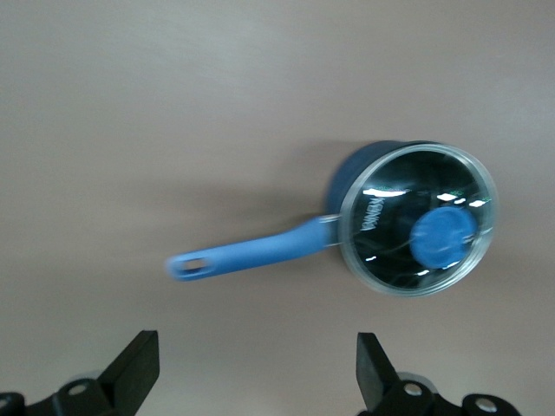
| gripper-frame offset to the lid | Right by 150 millimeters / up by 48 millimeters / forward by 179 millimeters |
| depth to the blue knob | 321 millimeters |
| the blue knob left/right of gripper | Right |
| tool-frame up/down offset to the blue knob | Up by 27 millimeters |
